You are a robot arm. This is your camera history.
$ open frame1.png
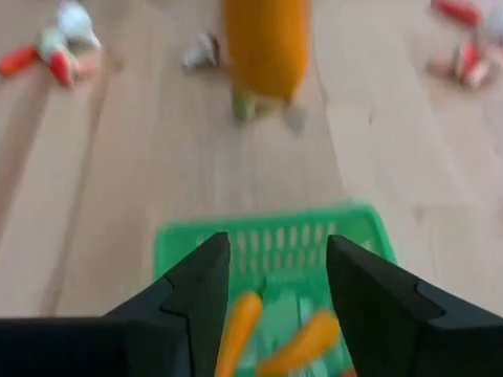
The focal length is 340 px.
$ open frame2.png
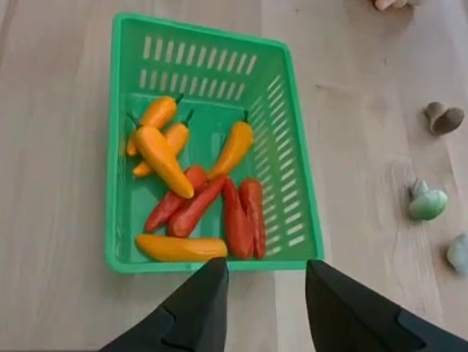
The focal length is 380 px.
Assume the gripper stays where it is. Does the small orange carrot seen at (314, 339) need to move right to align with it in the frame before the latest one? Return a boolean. false
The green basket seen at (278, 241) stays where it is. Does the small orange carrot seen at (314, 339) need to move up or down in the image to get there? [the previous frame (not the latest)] up
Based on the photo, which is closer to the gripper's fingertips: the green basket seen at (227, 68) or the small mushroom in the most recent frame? the green basket
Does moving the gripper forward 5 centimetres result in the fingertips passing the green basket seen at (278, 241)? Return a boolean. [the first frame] false
